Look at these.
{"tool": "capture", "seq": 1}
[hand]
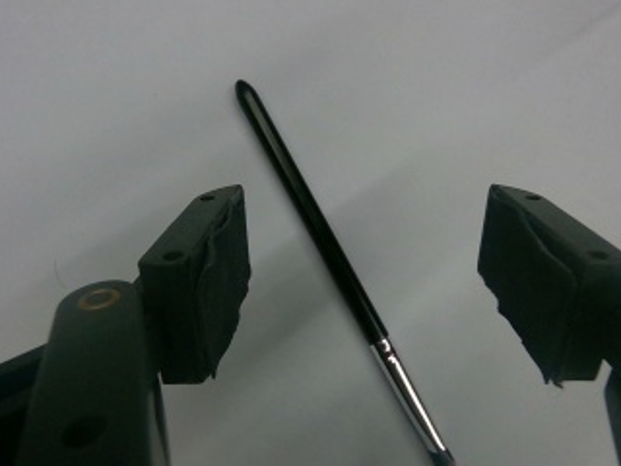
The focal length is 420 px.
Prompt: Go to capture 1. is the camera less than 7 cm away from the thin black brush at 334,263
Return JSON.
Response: {"estimate": false}

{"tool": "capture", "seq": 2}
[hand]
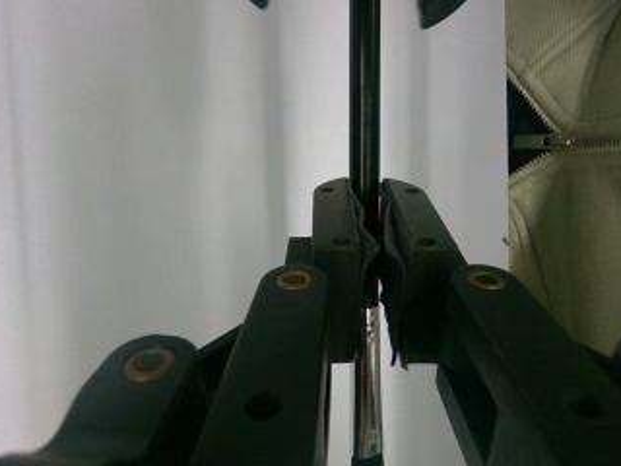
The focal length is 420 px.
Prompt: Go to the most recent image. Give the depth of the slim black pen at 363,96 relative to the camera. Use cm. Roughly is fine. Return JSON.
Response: {"estimate_cm": 10}

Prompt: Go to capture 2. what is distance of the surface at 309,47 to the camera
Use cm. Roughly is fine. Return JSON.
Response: {"estimate_cm": 17}

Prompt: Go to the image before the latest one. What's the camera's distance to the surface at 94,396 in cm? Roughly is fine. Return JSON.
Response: {"estimate_cm": 6}

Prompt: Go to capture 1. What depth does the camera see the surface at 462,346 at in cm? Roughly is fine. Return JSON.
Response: {"estimate_cm": 15}

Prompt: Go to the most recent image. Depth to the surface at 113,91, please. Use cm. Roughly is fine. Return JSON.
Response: {"estimate_cm": 17}

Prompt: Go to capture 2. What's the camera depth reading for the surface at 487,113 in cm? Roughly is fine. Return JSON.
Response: {"estimate_cm": 18}

